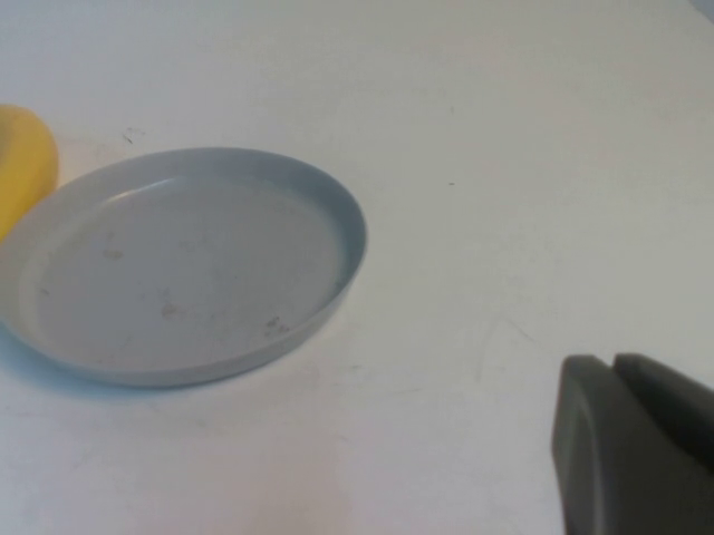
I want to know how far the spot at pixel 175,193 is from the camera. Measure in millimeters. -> 410 mm
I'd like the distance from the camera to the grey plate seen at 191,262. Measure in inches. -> 14.4 in
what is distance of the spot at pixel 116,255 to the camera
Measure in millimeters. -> 370 mm
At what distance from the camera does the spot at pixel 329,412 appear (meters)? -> 0.295 m
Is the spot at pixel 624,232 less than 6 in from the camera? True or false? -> False
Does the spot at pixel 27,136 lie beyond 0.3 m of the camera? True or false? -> True
